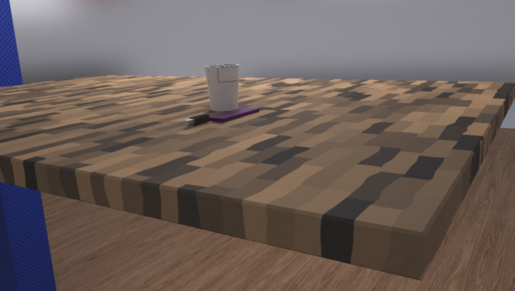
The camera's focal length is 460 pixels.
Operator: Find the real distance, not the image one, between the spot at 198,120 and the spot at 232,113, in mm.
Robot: 64 mm
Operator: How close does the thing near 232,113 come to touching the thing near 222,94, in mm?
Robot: 16 mm
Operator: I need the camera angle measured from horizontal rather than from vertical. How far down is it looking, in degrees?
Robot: 14°
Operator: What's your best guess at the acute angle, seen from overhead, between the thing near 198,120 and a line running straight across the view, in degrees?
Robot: 58°
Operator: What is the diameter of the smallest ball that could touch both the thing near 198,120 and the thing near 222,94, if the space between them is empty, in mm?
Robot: 80 mm
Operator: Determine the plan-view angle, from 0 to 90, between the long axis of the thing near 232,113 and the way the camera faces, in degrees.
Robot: 34°
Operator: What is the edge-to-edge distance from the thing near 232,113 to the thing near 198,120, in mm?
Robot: 7 mm
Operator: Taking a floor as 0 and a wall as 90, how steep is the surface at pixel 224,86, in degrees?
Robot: 85°
